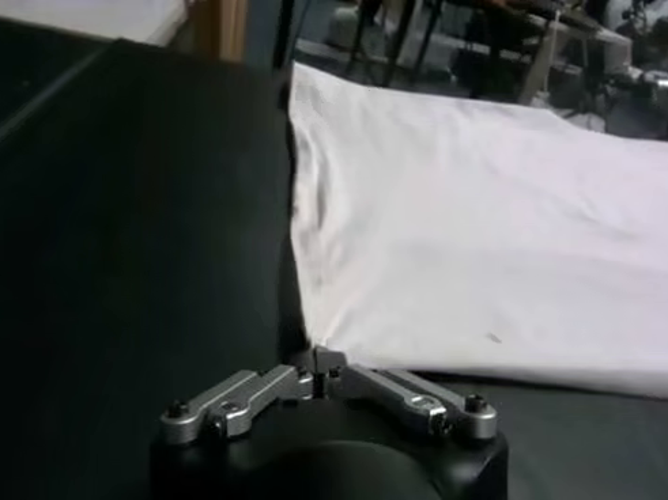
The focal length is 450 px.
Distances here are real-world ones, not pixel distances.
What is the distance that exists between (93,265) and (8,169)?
11.4 centimetres

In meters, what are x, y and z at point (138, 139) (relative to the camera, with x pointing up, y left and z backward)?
(0.090, 0.160, -0.351)

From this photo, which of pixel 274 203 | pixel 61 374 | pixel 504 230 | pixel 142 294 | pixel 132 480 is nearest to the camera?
pixel 132 480

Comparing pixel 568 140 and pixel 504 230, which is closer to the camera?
pixel 504 230

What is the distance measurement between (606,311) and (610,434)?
10.1cm

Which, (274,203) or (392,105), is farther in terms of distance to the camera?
(392,105)

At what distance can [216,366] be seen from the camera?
0.212 meters

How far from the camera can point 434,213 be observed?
1.224 ft

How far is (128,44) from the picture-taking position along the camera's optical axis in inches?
19.84

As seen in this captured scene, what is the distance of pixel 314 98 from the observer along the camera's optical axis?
0.497 m

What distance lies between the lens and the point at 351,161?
1.340 feet

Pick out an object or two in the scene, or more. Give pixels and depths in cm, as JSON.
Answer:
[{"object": "shirt", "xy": [499, 231], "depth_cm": 37.5}]

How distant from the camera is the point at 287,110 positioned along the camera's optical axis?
463 millimetres

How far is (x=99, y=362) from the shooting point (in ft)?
0.644

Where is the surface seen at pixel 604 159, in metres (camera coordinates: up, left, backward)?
(0.109, -0.324, -0.564)

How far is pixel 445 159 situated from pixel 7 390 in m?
0.408

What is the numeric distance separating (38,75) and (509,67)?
3931mm

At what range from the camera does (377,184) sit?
38.7 cm
